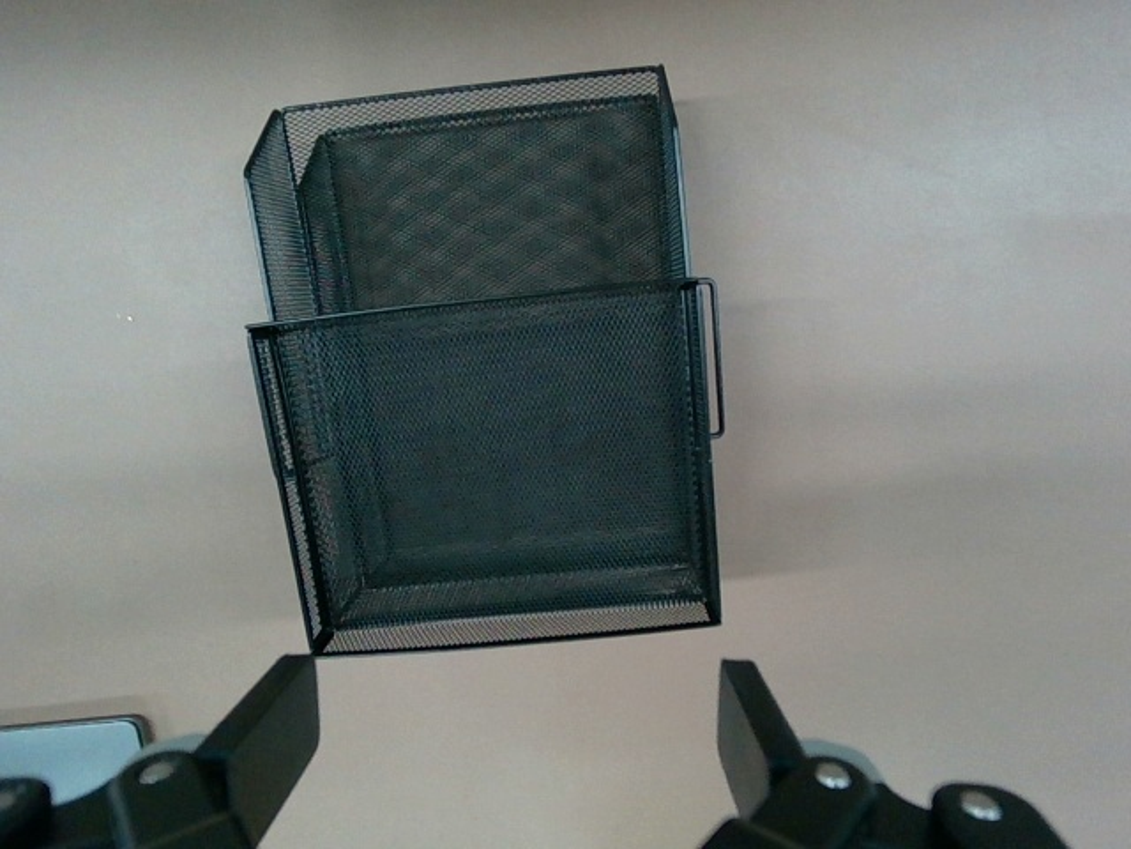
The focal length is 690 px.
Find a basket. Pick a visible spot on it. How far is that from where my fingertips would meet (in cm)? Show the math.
Where the fingertips would meet: pixel (524, 676), depth ≈ 16.4 cm
Basket: pixel (492, 460), depth ≈ 52.8 cm
Ahead = object depth - fingertip depth = 52.8 - 16.4 = 36.4 cm
Right of the fingertips ≈ -4.9 cm
Down from the fingertips ≈ -3.4 cm
Distance = sqrt(ahead^2 + right^2 + down^2) = sqrt(36.4^2 + (-4.9)^2 + (-3.4)^2) = 36.9 cm
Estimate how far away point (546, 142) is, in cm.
49.0
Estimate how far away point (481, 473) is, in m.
0.530
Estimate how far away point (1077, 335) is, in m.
0.507
